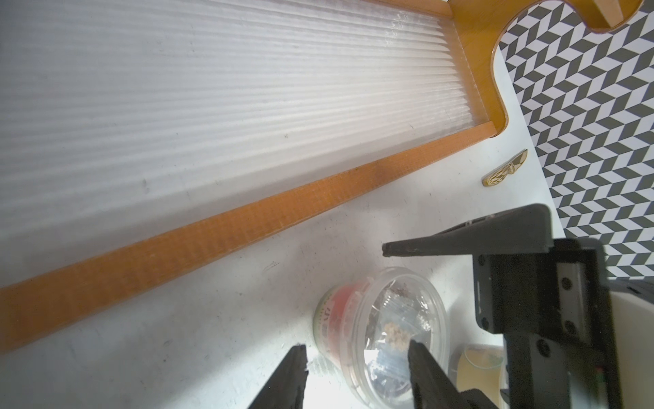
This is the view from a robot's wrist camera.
From the look of it, the surface at (455, 315) is 24.7 centimeters from the camera.
A string stretched from the surface at (418, 160) to the surface at (338, 394) would measure 19.9 centimeters.
The surface at (338, 394) is at a depth of 16.1 centimeters.
The camera sees the surface at (454, 197) at a depth of 29.3 centimeters.
Checking the surface at (333, 66) against the surface at (125, 72), the one with less depth is the surface at (125, 72).
The surface at (418, 160) appears at a camera distance of 22.9 centimeters.
